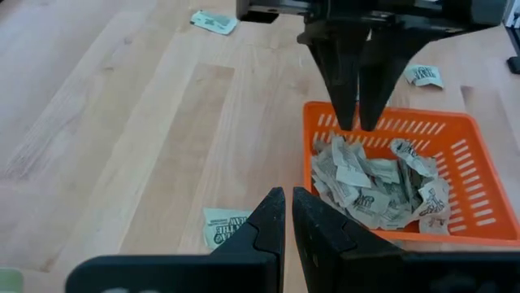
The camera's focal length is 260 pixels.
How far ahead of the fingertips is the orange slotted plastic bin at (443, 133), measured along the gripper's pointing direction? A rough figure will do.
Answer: 14 cm
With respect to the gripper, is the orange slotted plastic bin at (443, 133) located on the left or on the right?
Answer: Right
